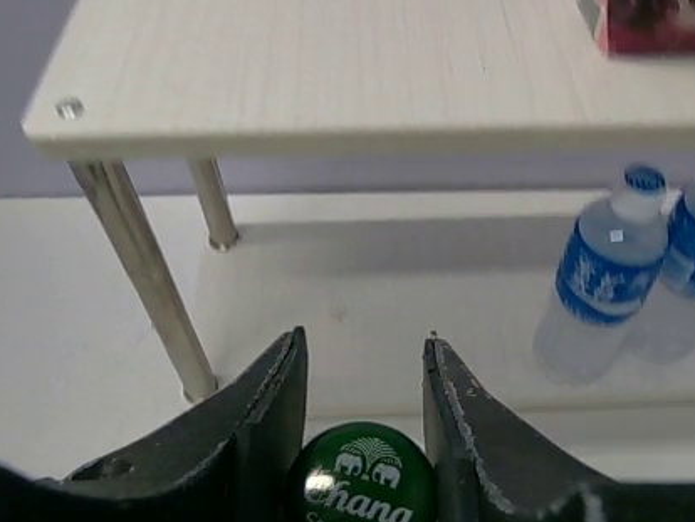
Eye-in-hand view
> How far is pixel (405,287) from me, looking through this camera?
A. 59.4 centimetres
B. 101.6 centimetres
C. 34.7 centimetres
A
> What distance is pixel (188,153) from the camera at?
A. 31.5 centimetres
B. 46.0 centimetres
A
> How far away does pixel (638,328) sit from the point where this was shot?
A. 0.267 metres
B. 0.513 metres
B
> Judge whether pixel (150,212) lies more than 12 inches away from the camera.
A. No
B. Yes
B
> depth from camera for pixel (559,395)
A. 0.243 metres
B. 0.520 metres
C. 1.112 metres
B
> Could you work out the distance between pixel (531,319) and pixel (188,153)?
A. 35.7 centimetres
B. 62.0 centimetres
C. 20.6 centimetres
A
